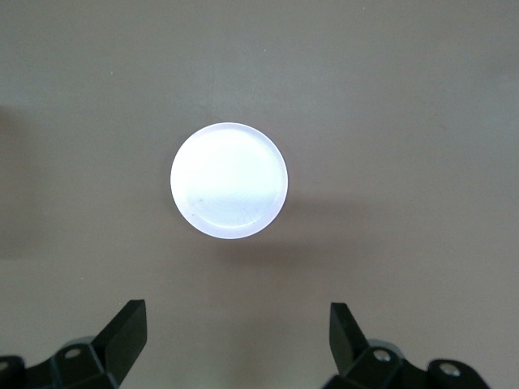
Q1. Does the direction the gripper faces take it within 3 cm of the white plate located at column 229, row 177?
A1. no

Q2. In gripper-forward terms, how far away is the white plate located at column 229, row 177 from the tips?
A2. 13.9 in

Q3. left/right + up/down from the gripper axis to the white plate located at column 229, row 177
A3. 1.5 in left / 1.9 in up

